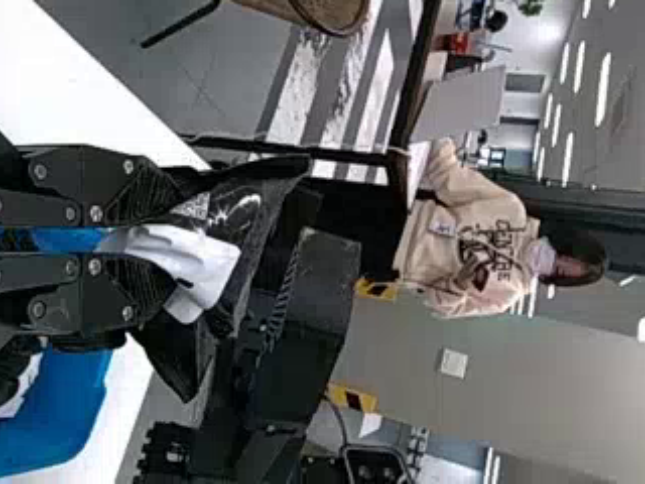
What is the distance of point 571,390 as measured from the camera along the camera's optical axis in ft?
6.884

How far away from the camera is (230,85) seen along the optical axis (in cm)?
205.0

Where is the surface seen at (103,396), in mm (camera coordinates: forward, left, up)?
(483, 245, -173)

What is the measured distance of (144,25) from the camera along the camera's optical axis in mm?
1517

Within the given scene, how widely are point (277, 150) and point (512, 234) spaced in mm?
902

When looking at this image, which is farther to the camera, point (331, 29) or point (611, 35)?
point (611, 35)

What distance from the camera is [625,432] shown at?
197.8cm

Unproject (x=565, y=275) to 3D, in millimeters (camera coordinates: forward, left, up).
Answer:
(1573, -876, -120)

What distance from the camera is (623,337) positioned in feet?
6.865

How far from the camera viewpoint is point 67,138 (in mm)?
478

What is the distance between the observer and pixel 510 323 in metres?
2.273

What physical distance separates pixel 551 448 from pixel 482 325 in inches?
25.11

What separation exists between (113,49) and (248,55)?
857 mm

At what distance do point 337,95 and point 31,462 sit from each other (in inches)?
129.55

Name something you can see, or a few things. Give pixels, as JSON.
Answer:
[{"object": "black packet", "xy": [244, 220]}]

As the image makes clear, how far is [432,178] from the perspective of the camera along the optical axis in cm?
167.2

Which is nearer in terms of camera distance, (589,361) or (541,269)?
(541,269)

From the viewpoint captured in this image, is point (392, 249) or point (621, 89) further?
point (621, 89)
